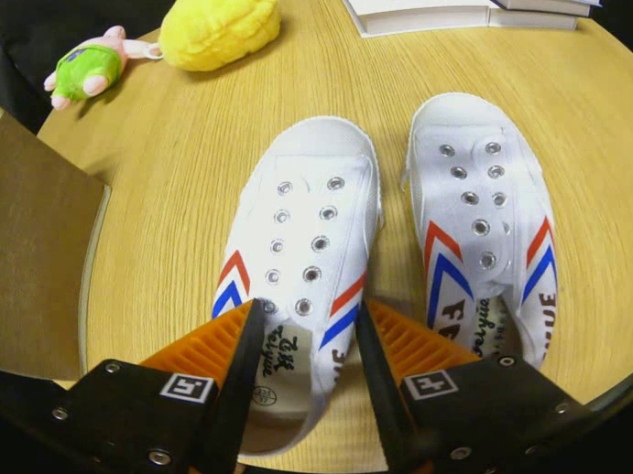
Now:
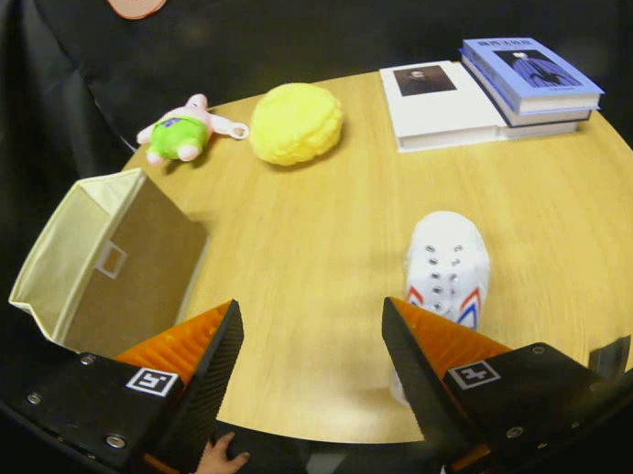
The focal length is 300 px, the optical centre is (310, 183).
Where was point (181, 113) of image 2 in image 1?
[88, 44]
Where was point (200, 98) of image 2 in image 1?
[116, 29]
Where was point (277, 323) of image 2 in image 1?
[207, 301]
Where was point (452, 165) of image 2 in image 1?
[440, 49]
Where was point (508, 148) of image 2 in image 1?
[506, 35]
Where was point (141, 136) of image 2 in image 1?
[48, 83]
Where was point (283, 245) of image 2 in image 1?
[205, 176]
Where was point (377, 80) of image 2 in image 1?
out of view
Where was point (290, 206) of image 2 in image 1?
[215, 121]
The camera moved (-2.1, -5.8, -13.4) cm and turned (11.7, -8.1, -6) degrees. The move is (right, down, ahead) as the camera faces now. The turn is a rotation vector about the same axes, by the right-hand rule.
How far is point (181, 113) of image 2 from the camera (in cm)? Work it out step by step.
Same point in image 1: (88, 44)
Lens distortion: too large to triangulate
Depth ≈ 60.3 cm
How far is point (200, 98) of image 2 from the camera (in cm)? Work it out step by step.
Same point in image 1: (116, 29)
Lens distortion: too large to triangulate
Depth ≈ 75.0 cm
